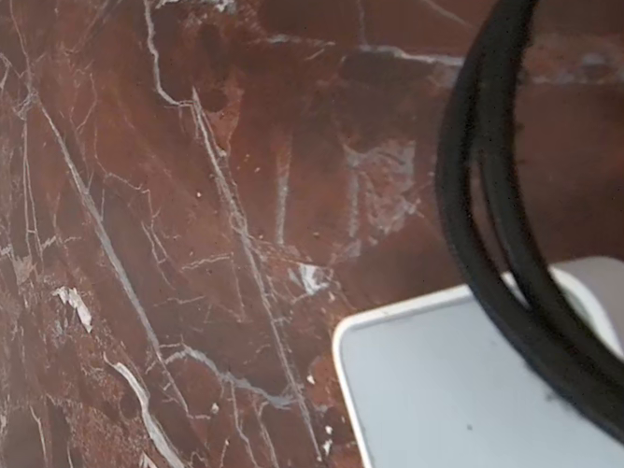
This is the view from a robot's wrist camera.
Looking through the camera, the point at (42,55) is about 0.38 m away.
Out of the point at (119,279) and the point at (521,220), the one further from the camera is the point at (119,279).
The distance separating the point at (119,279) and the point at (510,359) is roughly 0.21 m.
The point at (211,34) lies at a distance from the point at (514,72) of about 0.14 m.
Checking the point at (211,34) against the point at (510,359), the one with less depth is the point at (510,359).
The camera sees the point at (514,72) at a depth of 0.15 m.
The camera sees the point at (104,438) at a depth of 0.35 m.
